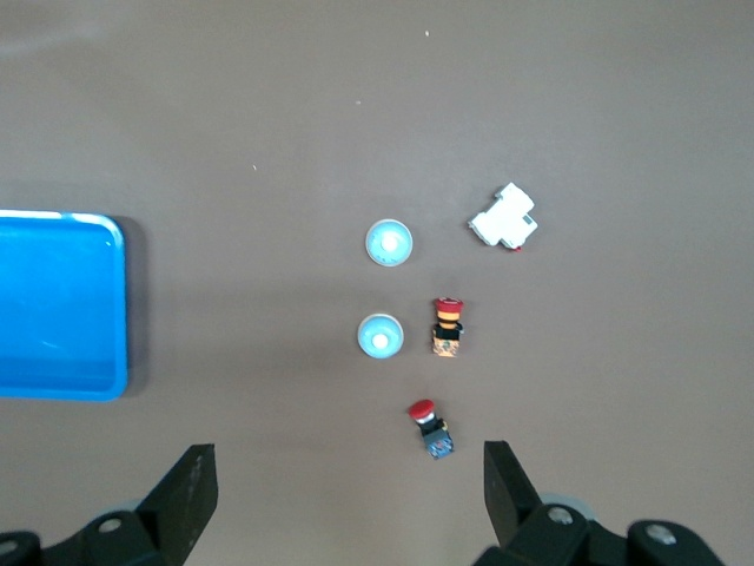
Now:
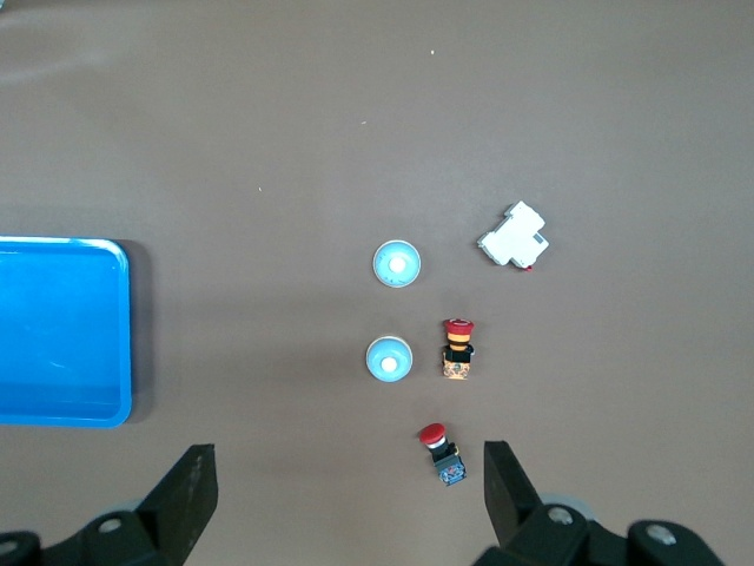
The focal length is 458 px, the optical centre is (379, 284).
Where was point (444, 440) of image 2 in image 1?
[433, 415]
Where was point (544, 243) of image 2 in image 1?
[533, 224]
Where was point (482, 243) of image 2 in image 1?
[472, 223]
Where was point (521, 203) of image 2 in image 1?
[511, 184]
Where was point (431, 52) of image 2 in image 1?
[426, 33]
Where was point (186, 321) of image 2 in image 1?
[181, 297]
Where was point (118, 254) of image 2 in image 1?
[113, 230]
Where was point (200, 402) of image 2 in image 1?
[195, 377]
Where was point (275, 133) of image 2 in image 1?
[270, 112]
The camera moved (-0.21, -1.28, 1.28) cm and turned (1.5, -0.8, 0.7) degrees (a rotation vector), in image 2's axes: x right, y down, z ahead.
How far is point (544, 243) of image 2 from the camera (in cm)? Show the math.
Same point in image 1: (533, 224)
Lens distortion: small
Corrected for the turn = (533, 224) rotated by (-1.5, 0.8, -0.7) degrees = (539, 234)
Parallax in y = 234 - 243 = -9 px, too small to triangulate
Depth ≈ 58.7 cm
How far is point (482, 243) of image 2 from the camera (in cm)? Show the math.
Same point in image 1: (472, 223)
Lens distortion: small
Corrected for the turn = (472, 223) rotated by (-1.5, 0.8, -0.7) degrees = (478, 234)
Parallax in y = 234 - 243 = -9 px, too small to triangulate
Depth ≈ 58.7 cm
